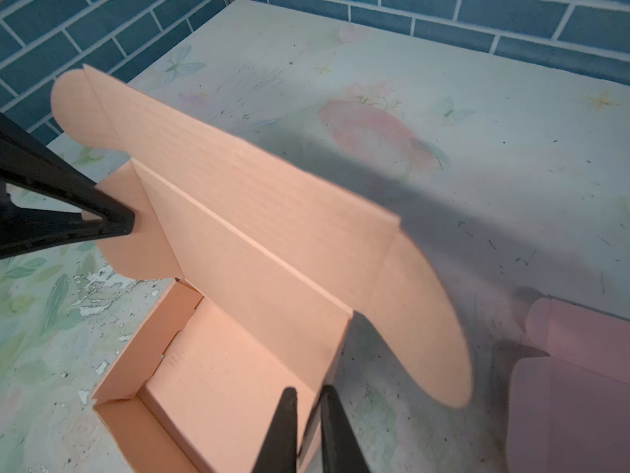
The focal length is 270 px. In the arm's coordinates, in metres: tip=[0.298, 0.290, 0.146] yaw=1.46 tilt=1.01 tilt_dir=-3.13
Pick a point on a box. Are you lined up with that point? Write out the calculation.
Box: at (280, 253)
Spot straight below the gripper: (334, 407)
Offset right in the image ≈ -0.005 m
Offset up in the image ≈ 0.046 m
Image right, in the arm's axes = (cos(yaw), sin(yaw)) = (cos(1.46), sin(1.46)) = (0.111, 0.994)
Image up, in the arm's axes = (-sin(yaw), cos(yaw)) = (-0.994, 0.111)
Move = offset right × image right + offset up × image up = -0.005 × (0.111, 0.994) + 0.046 × (-0.994, 0.111) = (-0.046, 0.000) m
Goal = tip + move = (0.298, 0.290) + (-0.046, 0.000) = (0.252, 0.290) m
Length of the move = √((-0.046)² + 0.000²) = 0.046 m
Lined up (within 0.02 m)? 0.046 ≥ 0.02, so no
